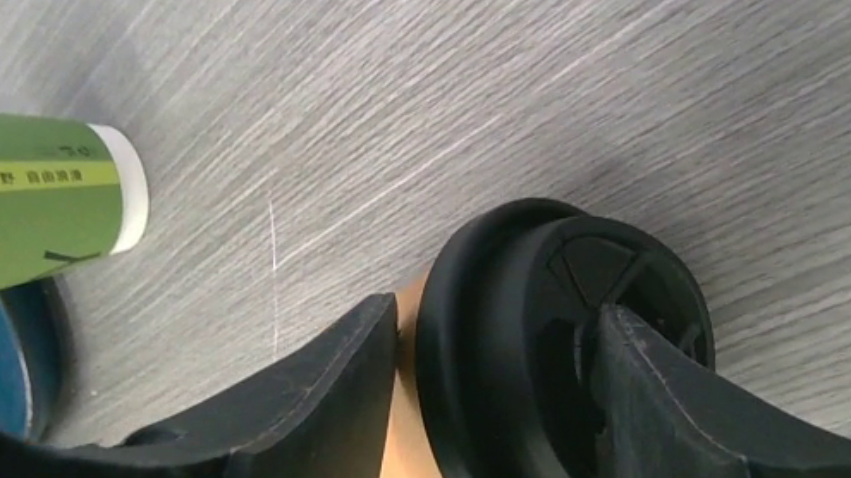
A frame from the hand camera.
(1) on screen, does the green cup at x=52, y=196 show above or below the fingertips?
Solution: In the photo, the green cup at x=52, y=196 is above the fingertips.
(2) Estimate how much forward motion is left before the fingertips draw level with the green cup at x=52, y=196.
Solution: 4.0 in.
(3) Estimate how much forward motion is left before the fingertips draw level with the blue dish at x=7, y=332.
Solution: 3.7 in.
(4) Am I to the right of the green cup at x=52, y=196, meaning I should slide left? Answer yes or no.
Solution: Yes.
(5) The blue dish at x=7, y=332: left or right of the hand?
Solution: My answer: left.
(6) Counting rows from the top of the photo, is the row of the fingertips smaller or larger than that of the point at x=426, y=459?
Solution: The row number is smaller for the fingertips.
